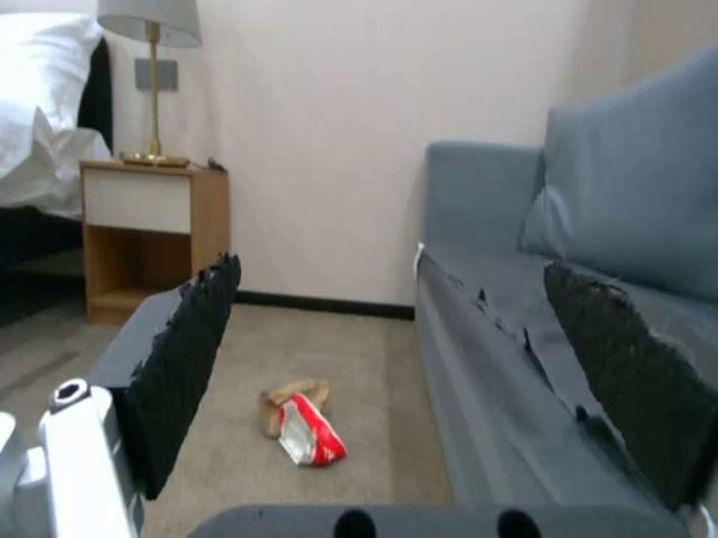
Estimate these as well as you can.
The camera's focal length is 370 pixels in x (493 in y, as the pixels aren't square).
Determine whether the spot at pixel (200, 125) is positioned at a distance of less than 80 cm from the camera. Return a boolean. False
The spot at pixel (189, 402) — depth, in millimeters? 87 mm.
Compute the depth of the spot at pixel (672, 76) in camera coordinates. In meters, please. 0.905 m.
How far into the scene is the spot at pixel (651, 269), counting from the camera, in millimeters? 874 mm.
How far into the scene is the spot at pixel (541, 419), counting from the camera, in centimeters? 35.4 cm.
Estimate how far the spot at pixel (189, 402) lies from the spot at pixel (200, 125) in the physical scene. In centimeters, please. 167.1 cm.
